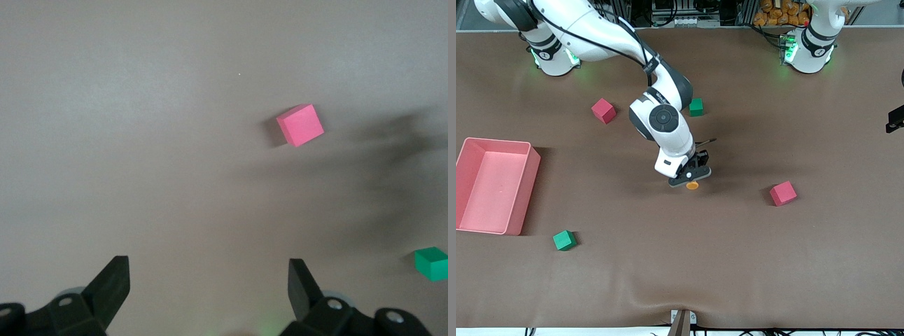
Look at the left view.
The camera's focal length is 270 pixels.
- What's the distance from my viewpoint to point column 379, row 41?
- 525 mm.
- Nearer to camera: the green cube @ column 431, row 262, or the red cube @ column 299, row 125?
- The red cube.
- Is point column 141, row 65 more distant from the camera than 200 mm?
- Yes.
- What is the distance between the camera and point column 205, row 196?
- 591 mm.
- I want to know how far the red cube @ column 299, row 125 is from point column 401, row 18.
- 291 mm.
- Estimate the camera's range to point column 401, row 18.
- 517 mm.
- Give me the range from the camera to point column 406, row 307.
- 673 mm.
